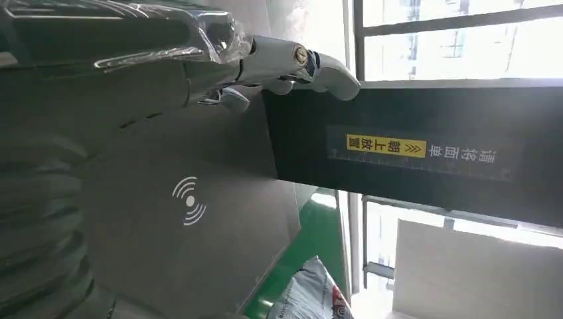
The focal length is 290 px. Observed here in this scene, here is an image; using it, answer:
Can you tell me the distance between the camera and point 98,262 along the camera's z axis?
233 mm

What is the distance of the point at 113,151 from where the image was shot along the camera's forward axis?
9.63 inches

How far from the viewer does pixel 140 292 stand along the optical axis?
274 millimetres
